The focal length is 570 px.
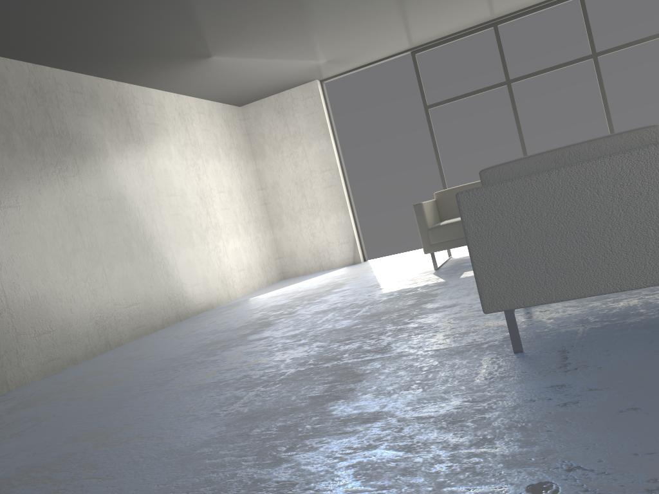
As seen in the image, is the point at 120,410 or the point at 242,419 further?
the point at 120,410

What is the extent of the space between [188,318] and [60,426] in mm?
3383

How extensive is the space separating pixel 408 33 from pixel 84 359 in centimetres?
480

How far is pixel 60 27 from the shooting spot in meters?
4.25

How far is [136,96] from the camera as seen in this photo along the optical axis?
5945mm

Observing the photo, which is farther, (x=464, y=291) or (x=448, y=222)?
(x=448, y=222)

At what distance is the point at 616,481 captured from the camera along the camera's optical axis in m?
1.06

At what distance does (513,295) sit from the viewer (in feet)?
6.40

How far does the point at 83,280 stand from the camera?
4783mm

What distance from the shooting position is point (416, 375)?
2.02 m

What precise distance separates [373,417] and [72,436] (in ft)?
4.52

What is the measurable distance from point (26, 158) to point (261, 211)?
3.71m

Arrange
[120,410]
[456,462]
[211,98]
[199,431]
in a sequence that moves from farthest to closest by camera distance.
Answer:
[211,98] > [120,410] > [199,431] > [456,462]

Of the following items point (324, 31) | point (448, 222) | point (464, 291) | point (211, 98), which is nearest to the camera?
point (464, 291)

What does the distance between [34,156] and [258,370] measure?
3070 mm

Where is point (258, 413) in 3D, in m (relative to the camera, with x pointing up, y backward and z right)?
(-0.59, -2.03, -0.25)

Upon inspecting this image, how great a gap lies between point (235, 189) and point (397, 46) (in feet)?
8.82

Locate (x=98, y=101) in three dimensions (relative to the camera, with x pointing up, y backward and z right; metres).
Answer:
(1.37, -5.40, -2.18)

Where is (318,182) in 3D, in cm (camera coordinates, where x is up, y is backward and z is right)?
(87, -771, -15)

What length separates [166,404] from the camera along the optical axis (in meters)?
2.49

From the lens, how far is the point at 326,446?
61.7 inches

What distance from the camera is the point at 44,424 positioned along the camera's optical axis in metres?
2.69

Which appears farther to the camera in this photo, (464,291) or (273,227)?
(273,227)
